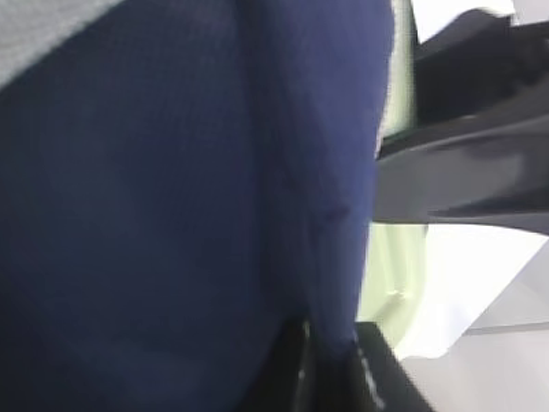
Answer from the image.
1. Which one is more in the foreground, the surface at 516,282 or the surface at 473,267? Tell me briefly.
Closer: the surface at 473,267
2. How far does the surface at 473,308 lie from the point of view of this shot? Give it in m. Answer in a sentence.
Its depth is about 0.577m.
3. Estimate how far from the lens the surface at 462,363 is. Give it in m. Answer in a sentence.
That's 1.170m.
